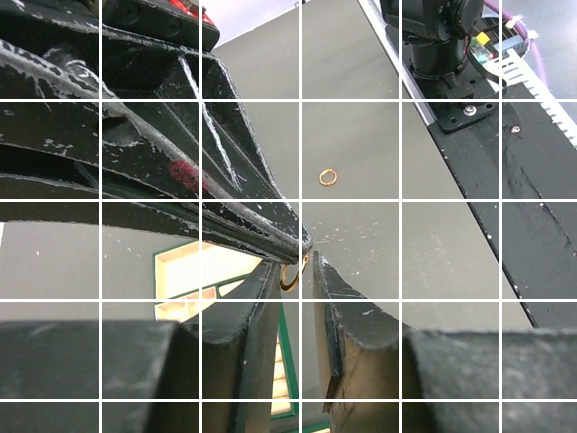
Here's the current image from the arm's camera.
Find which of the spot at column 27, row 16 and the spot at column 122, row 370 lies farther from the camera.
the spot at column 27, row 16
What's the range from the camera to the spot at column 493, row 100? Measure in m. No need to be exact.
0.40 meters
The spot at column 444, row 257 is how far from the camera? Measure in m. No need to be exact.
0.36 meters
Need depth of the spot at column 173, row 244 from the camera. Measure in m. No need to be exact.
0.48 meters
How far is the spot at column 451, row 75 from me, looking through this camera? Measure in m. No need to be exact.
0.42 meters
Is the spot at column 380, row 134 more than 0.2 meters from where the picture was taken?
yes
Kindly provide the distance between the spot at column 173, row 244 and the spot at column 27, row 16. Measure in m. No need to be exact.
0.43 meters
